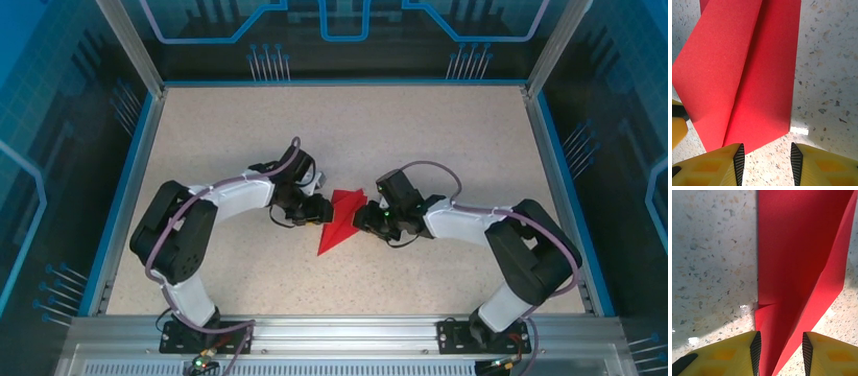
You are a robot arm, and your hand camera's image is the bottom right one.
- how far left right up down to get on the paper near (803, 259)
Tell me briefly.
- Approximately 0.6 inches to the right and 1.4 inches up.
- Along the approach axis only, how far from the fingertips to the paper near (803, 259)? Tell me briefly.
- 1.8 inches or so.
